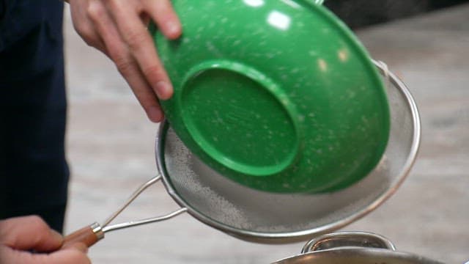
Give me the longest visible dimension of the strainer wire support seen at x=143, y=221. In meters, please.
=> Looks like 0.071 metres.
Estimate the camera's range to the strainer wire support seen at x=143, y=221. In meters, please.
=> 0.896 metres from the camera.
